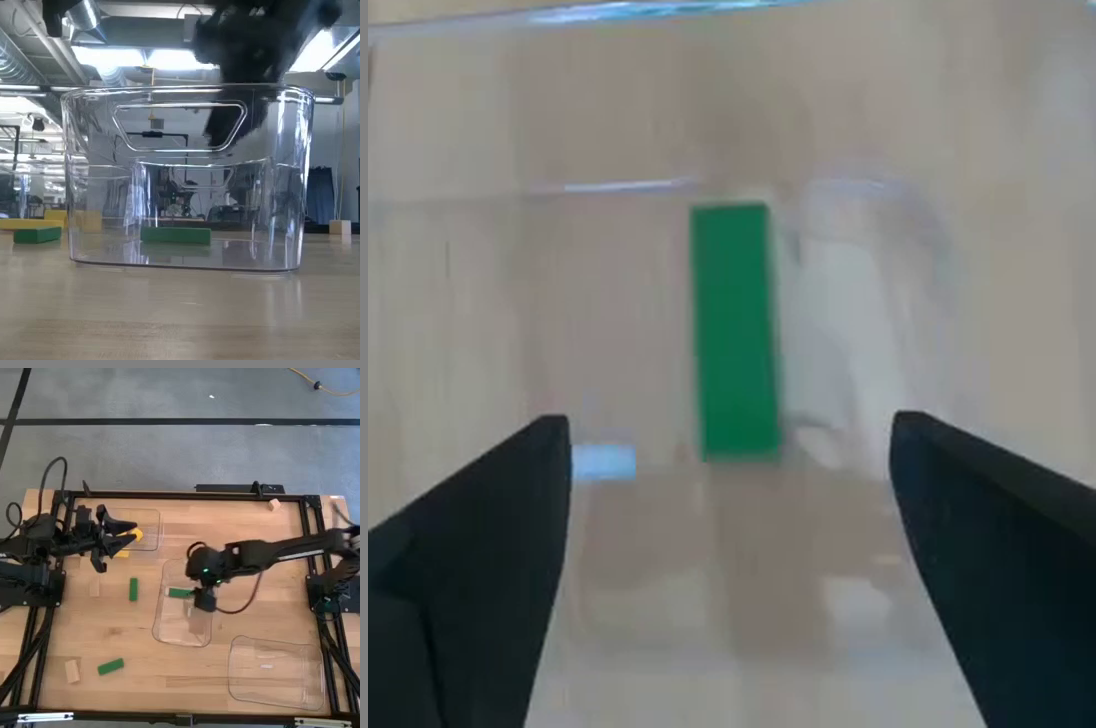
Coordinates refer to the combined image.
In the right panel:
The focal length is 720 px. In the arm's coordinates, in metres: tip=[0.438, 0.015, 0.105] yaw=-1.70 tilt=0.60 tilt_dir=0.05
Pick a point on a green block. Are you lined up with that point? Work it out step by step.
Green block: at (734, 330)
Going straight down, the gripper lands at: (748, 469)
Error right in the image ≈ -0.004 m
Error up in the image ≈ 0.045 m
Image right, in the arm's axes = (cos(yaw), sin(yaw)) = (cos(-1.70), sin(-1.70)) = (-0.129, -0.992)
Image up, in the arm's axes = (-sin(yaw), cos(yaw)) = (0.992, -0.129)
Move = error right * image right + error up * image up = -0.004 * (-0.129, -0.992) + 0.045 * (0.992, -0.129) = (0.045, -0.002) m
Target = tip + move = (0.438, 0.015) + (0.045, -0.002) = (0.483, 0.013) m
Distance to move = sqrt(0.045^2 + (-0.002)^2) = 0.045 m
Lined up (within 0.02 m)? 0.045 >= 0.02, so no
